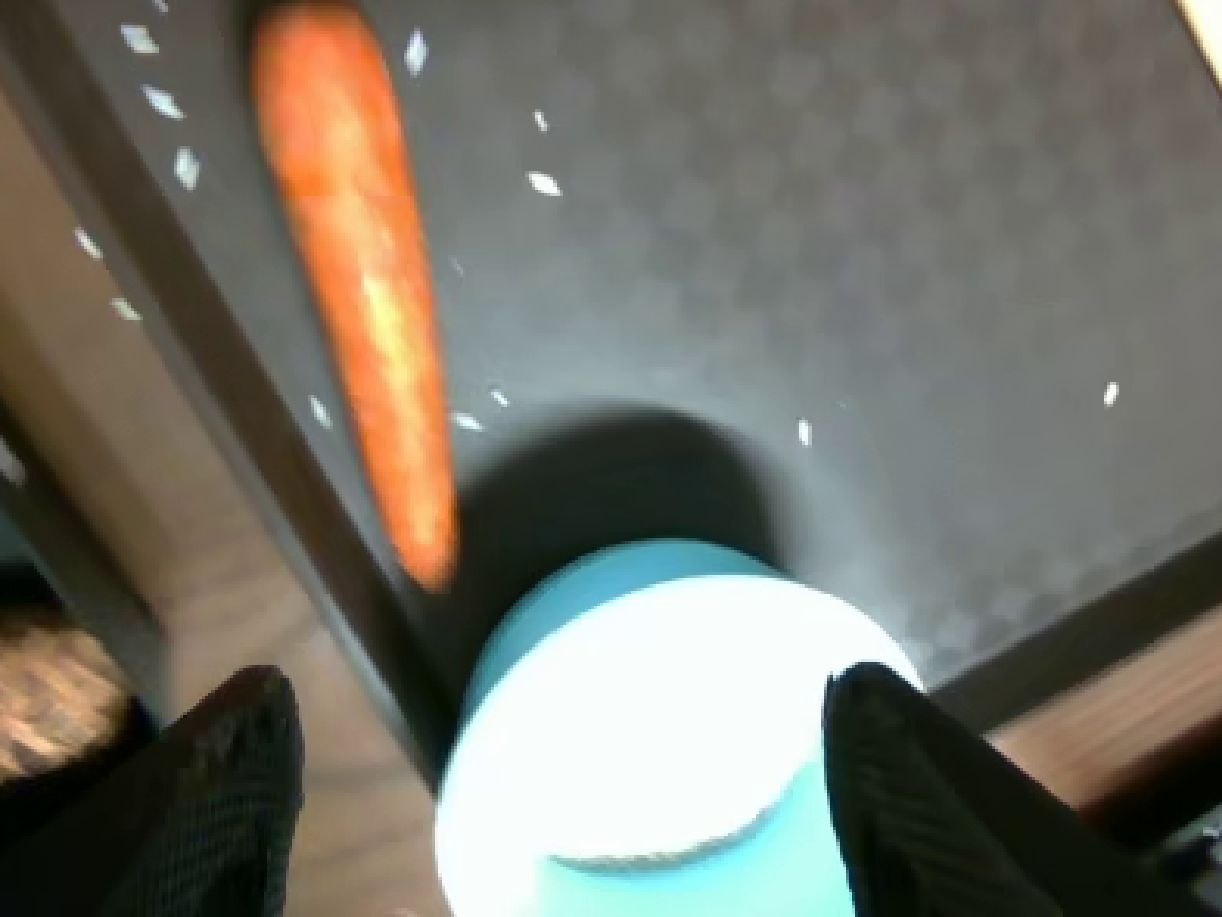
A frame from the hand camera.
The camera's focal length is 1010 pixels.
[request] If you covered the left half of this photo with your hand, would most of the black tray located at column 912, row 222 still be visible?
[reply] yes
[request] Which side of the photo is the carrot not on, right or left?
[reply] right
